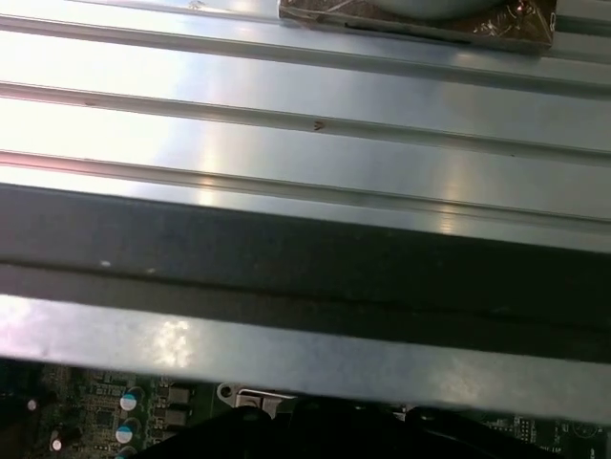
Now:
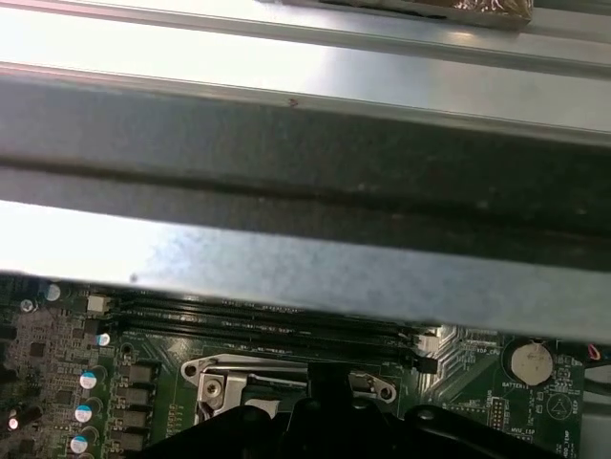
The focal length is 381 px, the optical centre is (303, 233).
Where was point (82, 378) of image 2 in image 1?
[122, 400]
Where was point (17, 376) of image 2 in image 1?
[58, 397]
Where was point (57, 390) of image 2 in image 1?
[97, 411]
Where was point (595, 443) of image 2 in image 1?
out of view
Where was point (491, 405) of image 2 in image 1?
[518, 424]
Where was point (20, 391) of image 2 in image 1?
[61, 412]
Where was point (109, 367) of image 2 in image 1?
[146, 388]
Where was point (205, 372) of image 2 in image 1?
[241, 393]
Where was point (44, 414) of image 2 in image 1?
[84, 434]
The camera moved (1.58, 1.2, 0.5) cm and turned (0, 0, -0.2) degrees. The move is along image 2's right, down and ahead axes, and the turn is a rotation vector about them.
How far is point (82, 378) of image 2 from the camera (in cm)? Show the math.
Match in image 1: (122, 400)
Lens distortion: small
Corrected for the turn = (122, 400) rotated by (0, 0, 0.2) degrees = (121, 399)
Shift in x = 121 - 82 = 39 px
Pixels from centre = 121 - 303 = -182 px
Depth = (focal length × move right - pixels from centre × move ahead) / shift = (381 × 1.58 - (-182) × 0.5) / 39 = (601.98 - (-91)) / 39 = 692.98 / 39 = 17.8 cm
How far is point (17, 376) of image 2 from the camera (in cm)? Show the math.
Match in image 1: (58, 397)
Lens distortion: small
Corrected for the turn = (58, 397) rotated by (0, 0, 0.2) degrees = (57, 396)
Shift in x = 57 - 17 = 40 px
Pixels from centre = 57 - 303 = -246 px
Depth = (focal length × move right - pixels from centre × move ahead) / shift = (381 × 1.58 - (-246) × 0.5) / 40 = (601.98 - (-123)) / 40 = 724.98 / 40 = 18.1 cm
